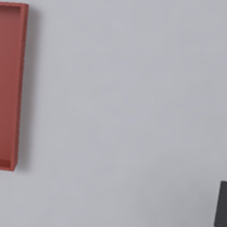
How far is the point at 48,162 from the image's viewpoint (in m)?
0.37

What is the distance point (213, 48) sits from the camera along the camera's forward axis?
35.5 cm

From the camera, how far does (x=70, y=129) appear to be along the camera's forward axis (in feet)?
1.20

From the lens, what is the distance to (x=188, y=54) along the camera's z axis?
355 millimetres
